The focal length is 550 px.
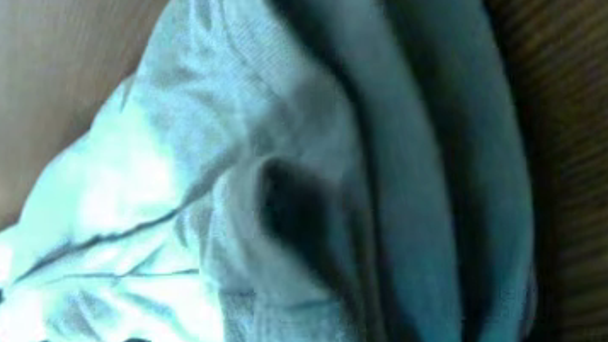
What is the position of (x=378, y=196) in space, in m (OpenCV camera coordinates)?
(0.011, 0.004, 0.083)

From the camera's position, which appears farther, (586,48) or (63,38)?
(63,38)

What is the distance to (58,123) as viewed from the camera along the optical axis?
0.23m

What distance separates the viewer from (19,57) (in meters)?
0.24

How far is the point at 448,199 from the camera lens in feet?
0.26

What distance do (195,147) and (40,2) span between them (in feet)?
0.36

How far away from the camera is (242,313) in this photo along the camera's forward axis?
0.309ft

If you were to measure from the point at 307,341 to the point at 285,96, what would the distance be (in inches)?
1.55

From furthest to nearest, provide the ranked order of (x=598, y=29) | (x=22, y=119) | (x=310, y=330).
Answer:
(x=22, y=119) → (x=310, y=330) → (x=598, y=29)

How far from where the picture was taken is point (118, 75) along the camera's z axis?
169mm

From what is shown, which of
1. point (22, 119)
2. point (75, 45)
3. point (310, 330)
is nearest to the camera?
point (310, 330)

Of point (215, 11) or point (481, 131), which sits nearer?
point (481, 131)

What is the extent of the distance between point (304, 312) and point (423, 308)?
19 millimetres

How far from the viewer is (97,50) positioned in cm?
17.4

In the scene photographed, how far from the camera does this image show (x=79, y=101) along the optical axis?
0.20 m

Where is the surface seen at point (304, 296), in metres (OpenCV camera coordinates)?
(0.000, 0.020, 0.086)

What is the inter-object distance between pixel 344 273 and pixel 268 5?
42mm

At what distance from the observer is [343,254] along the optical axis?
85mm

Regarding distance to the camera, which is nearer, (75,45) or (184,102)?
(184,102)

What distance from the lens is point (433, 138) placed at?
0.254 feet

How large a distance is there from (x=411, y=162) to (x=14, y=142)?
279 mm

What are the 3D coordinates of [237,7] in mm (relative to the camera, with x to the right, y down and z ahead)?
(-11, -26, 90)

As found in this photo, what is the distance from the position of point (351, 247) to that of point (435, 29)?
0.112 ft
